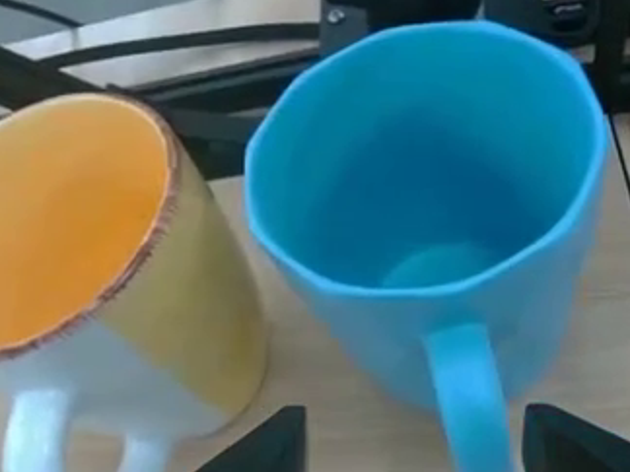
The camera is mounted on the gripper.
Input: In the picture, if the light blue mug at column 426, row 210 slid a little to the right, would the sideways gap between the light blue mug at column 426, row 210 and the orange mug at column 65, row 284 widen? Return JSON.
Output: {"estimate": "yes"}
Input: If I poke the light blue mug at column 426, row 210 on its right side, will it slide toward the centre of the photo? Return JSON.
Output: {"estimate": "yes"}
